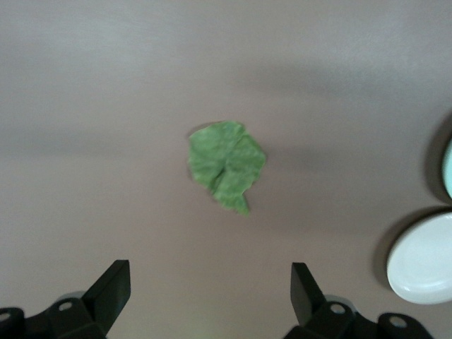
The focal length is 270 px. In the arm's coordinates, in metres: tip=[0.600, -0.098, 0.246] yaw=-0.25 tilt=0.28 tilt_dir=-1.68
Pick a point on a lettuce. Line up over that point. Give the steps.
Lettuce: at (226, 164)
Spot straight below the gripper: (213, 153)
Offset right in the picture ≈ 0.019 m
Offset up in the picture ≈ -0.019 m
Picture right, in the arm's axes = (cos(yaw), sin(yaw)) = (cos(-0.25), sin(-0.25)) = (0.969, -0.247)
Picture up, in the arm's axes = (-sin(yaw), cos(yaw)) = (0.247, 0.969)
Move = offset right × picture right + offset up × picture up = 0.019 × (0.969, -0.247) + (-0.019) × (0.247, 0.969) = (0.014, -0.023) m
Goal = tip + move = (0.600, -0.098) + (0.014, -0.023) = (0.614, -0.121) m
Length of the move = √(0.014² + (-0.023)²) = 0.027 m
Lined up before the move (within 0.02 m)? 0.027 ≥ 0.02, so no
